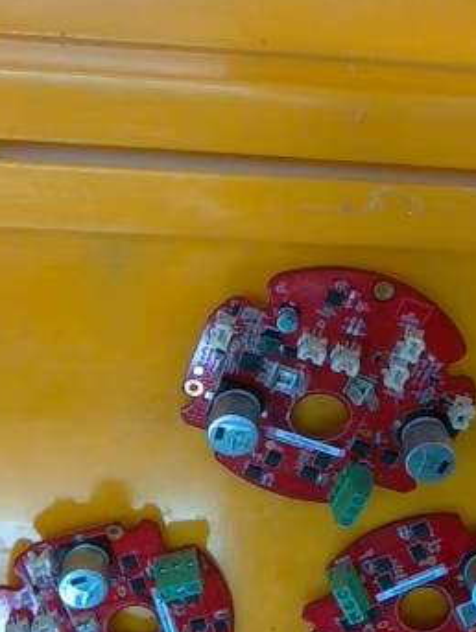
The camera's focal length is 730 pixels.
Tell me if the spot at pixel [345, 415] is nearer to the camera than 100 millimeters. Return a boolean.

False

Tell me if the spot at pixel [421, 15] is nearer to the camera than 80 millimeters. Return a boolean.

False

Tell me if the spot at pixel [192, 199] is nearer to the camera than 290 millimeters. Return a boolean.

True

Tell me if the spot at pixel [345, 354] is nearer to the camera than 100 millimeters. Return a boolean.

False

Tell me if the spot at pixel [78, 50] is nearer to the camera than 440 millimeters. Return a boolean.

True

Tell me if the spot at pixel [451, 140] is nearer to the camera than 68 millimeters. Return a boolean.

False

